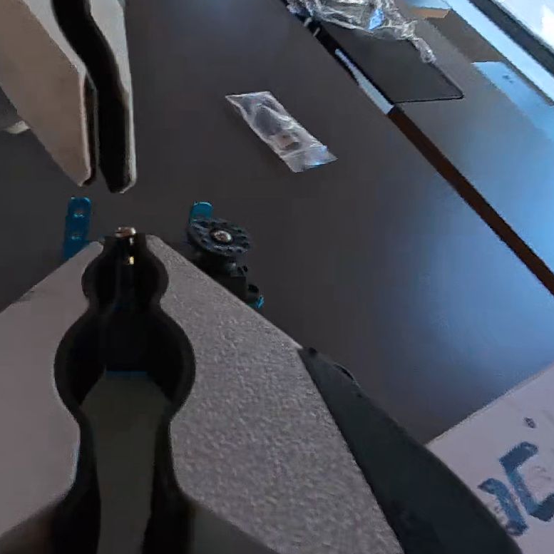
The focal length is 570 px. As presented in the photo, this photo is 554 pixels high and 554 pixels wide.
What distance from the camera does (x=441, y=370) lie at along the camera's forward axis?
0.943 feet

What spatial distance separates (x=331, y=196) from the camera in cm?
33.0

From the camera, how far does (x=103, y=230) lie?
0.759ft

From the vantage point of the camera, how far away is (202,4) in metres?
0.396

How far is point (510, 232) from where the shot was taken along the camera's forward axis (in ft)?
1.339

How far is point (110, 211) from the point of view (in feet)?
0.786

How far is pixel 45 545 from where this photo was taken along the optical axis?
0.208ft

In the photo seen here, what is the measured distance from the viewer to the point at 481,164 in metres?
0.444
